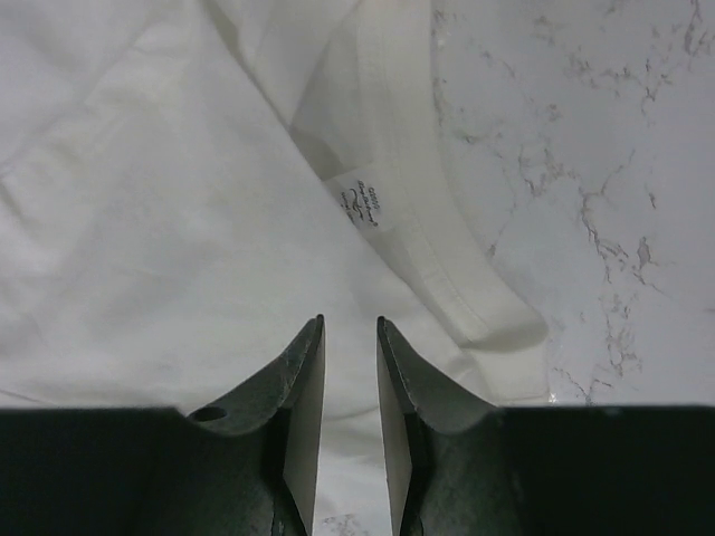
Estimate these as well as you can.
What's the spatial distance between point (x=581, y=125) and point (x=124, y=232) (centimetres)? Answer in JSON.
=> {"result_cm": 20.0}
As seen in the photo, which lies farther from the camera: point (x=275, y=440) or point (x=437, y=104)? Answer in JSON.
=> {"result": "point (x=437, y=104)"}
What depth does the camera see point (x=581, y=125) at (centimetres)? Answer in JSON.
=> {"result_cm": 17.3}
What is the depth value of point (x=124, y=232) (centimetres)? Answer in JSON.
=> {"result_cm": 19.5}
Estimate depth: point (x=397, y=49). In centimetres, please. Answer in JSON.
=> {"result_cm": 17.3}
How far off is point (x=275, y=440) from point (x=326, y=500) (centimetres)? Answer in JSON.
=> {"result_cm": 16.8}
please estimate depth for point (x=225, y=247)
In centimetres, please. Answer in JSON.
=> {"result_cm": 19.2}
